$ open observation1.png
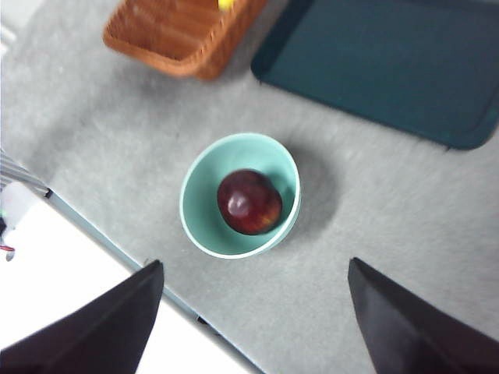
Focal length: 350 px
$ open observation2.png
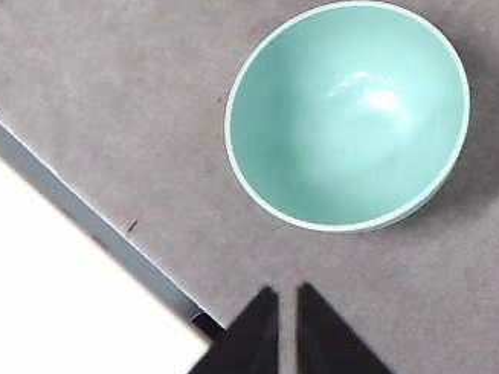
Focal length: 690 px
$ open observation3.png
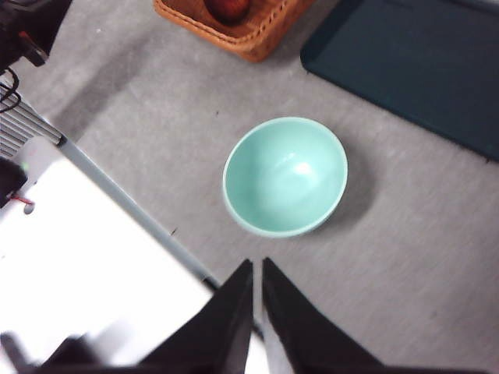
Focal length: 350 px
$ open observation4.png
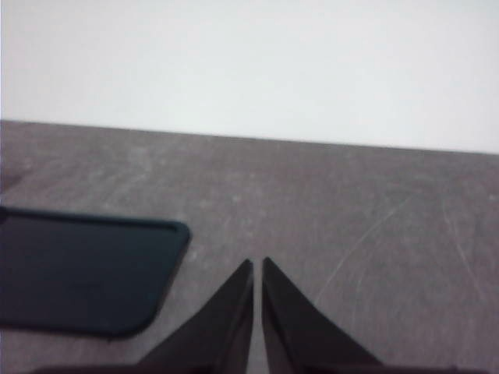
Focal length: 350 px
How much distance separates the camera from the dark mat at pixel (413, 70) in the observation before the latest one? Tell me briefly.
About 0.386 m.
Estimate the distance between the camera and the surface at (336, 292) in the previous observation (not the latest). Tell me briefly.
0.330 m.
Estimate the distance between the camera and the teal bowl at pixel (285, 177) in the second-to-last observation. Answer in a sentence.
It's 0.388 m away.
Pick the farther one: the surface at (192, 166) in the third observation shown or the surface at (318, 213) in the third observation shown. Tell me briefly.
Probably the surface at (192, 166) in the third observation shown.
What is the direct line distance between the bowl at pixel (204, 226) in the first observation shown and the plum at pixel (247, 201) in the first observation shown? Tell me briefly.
Roughly 0.066 m in a straight line.
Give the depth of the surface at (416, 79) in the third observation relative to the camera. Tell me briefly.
Roughly 0.381 m from the viewpoint.
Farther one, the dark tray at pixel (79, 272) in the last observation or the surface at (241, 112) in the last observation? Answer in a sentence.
The surface at (241, 112) in the last observation is further.
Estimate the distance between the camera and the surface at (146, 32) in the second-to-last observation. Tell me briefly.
Estimated at 0.545 m.
